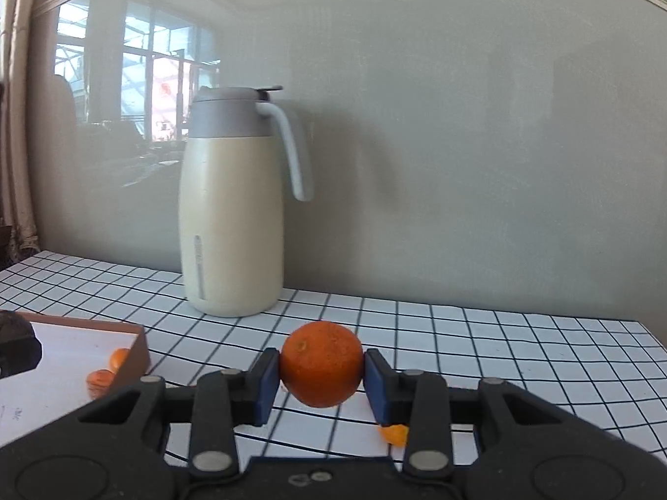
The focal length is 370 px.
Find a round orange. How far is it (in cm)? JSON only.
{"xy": [321, 360], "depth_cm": 13.5}
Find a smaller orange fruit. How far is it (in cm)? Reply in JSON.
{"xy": [395, 434], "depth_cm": 26.3}
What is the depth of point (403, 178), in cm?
48.9
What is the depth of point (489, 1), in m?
0.37
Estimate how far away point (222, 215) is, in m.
0.40
